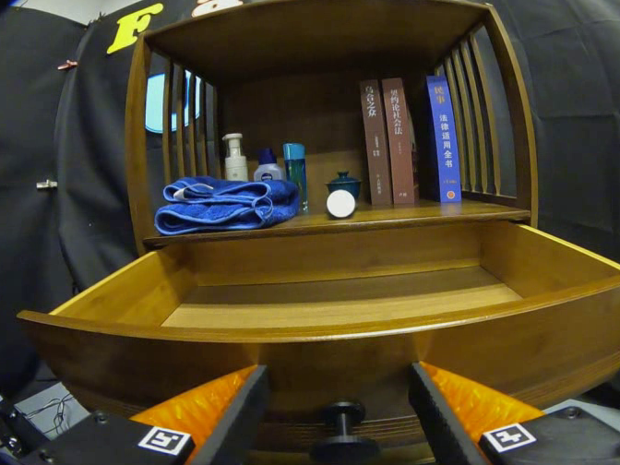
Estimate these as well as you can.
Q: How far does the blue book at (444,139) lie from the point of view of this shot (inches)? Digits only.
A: 18.3
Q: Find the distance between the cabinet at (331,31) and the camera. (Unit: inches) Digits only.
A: 16.8
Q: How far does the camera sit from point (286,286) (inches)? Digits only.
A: 18.4
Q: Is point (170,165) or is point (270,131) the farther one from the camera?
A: point (270,131)
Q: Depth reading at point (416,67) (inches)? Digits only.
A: 23.3
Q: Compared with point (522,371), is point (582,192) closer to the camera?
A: No.
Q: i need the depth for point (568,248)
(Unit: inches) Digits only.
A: 8.6
